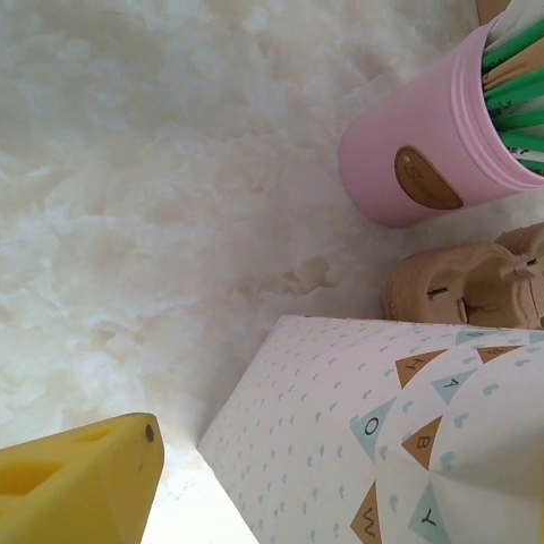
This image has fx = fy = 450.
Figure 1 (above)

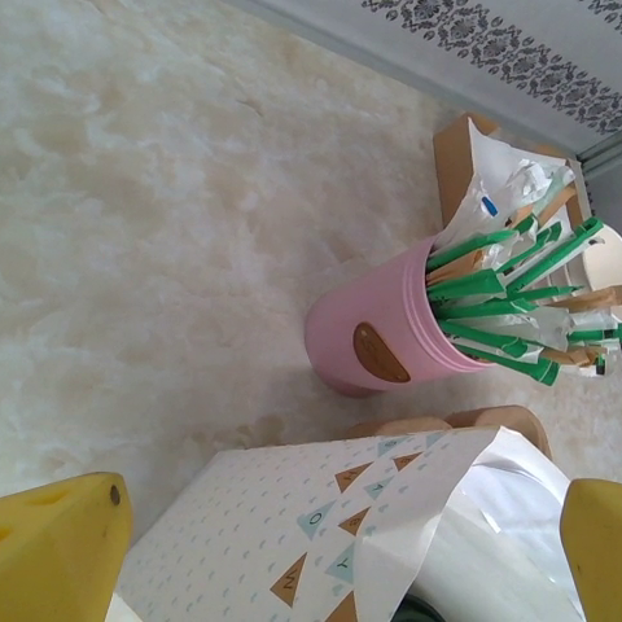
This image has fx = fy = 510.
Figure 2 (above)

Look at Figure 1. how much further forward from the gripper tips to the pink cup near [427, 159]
approx. 8.5 inches
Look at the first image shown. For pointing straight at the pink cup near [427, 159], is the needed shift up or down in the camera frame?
up
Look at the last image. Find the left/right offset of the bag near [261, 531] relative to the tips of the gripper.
left: 1.4 inches
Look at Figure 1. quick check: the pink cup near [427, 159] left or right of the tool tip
right
